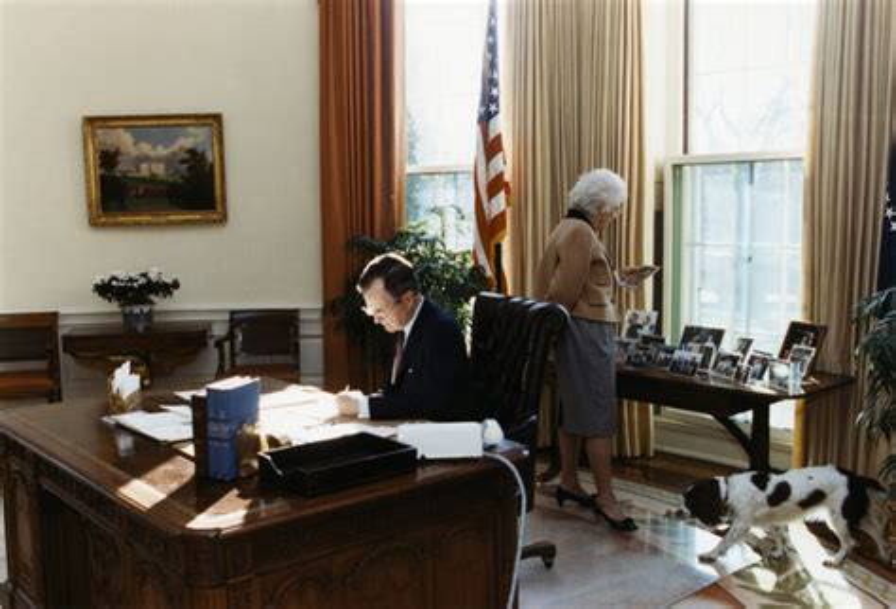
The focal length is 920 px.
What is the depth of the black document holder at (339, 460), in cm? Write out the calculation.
Endpoints: (259, 479), (415, 449)
Physical size ≈ 39.5 cm
Apparent size = √((415 - 259)² + (479 - 449)²) = 159 px
Depth = focal length × physical size / apparent size = 920 × 39.5 / 159 = 228.6 cm
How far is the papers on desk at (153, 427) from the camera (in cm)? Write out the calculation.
Endpoints: (102, 419), (192, 423)
Physical size ≈ 28.3 cm
Apparent size = √((192 - 102)² + (423 - 419)²) = 90 px
Depth = focal length × physical size / apparent size = 920 × 28.3 / 90 = 289.3 cm
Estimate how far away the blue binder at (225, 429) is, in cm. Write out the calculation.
Endpoints: (231, 377), (231, 480)
Physical size ≈ 25.7 cm
Apparent size = 480 - 377 = 103 px
Depth = focal length × physical size / apparent size = 920 × 25.7 / 103 = 229.6 cm
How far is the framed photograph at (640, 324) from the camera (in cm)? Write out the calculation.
Endpoints: (623, 324), (657, 324)
Physical size ≈ 18.3 cm
Apparent size = 657 - 623 = 34 px
Depth = focal length × physical size / apparent size = 920 × 18.3 / 34 = 495.2 cm
